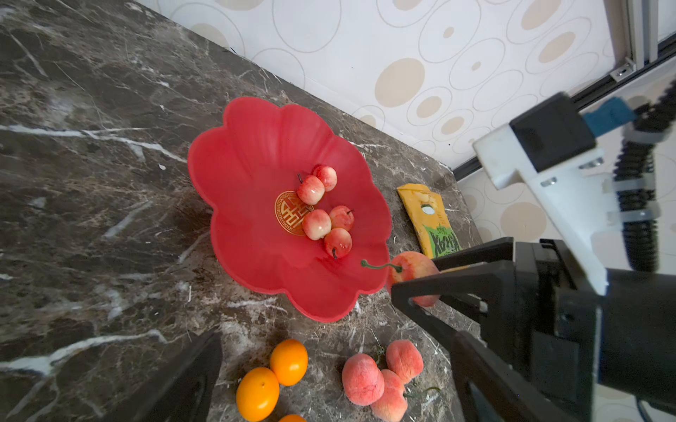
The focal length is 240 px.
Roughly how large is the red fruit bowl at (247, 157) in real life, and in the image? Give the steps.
Actual span ≈ 23.3 cm
Edge pixels: (207, 130), (377, 291)
Apparent span = √((377 − 207)² + (291 − 130)²) = 234 px
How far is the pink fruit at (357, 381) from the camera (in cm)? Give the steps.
Actual span ≈ 3.8 cm
Edge pixels: (344, 390), (378, 369)
Apparent span = √((378 − 344)² + (390 − 369)²) = 40 px
Distance = focal length × actual span ÷ apparent span = 240 × 3.8 ÷ 40 = 22.8 cm
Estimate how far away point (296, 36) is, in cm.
38.2
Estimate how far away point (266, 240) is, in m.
0.265
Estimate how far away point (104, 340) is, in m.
0.162
